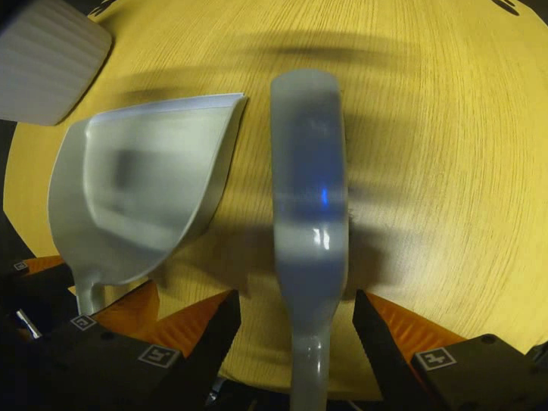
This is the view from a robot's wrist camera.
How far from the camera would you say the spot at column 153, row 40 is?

17 centimeters

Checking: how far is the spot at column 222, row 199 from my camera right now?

16 centimeters

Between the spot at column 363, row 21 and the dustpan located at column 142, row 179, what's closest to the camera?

the spot at column 363, row 21

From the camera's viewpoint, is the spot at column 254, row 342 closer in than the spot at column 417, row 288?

no

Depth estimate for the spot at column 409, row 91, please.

12 centimeters

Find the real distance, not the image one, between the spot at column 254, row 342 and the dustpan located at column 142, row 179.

17 centimeters

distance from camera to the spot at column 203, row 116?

16 centimeters

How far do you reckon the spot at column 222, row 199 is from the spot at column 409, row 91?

15 centimeters

